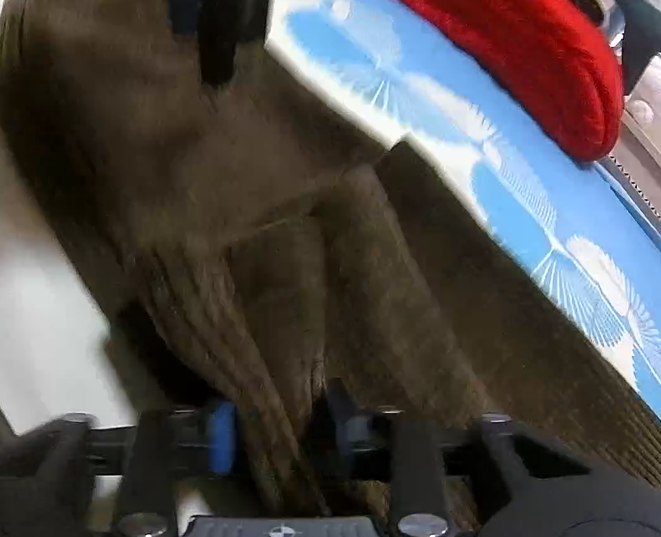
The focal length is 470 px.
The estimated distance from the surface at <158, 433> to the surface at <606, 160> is 1430 mm.
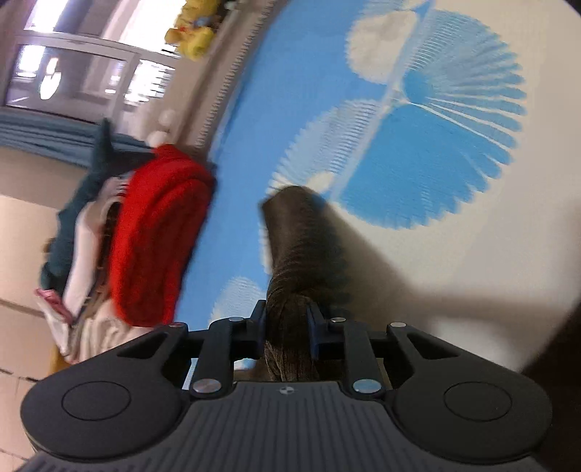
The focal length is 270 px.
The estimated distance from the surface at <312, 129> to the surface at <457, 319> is 333 mm.
